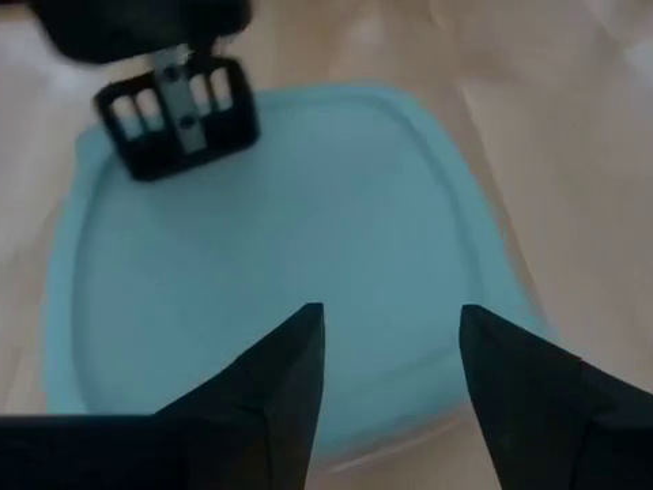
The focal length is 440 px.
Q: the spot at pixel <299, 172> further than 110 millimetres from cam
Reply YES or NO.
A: YES.
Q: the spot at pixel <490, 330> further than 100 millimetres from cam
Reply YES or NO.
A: NO.
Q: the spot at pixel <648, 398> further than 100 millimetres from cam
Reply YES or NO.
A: NO.
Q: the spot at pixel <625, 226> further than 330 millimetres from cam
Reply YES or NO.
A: NO.
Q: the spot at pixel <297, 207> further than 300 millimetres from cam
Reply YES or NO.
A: NO.
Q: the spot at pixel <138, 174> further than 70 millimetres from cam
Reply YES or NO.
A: YES.
